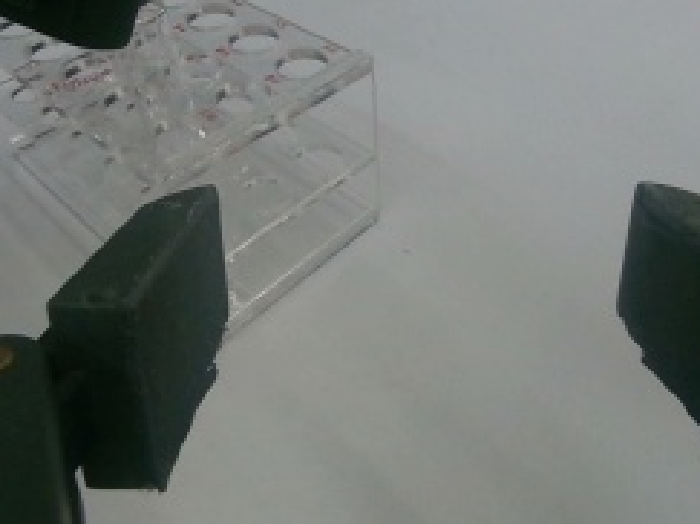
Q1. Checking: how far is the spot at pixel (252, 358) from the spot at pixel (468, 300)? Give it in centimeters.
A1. Approx. 7.6cm.

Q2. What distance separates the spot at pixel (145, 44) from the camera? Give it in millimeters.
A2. Approx. 211mm.

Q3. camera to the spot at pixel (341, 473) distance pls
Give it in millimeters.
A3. Approx. 182mm.

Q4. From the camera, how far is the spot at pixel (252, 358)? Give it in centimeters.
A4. Approx. 20.9cm.

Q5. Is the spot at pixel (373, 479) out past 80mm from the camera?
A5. Yes.

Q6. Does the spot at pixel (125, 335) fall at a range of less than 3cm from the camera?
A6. No.

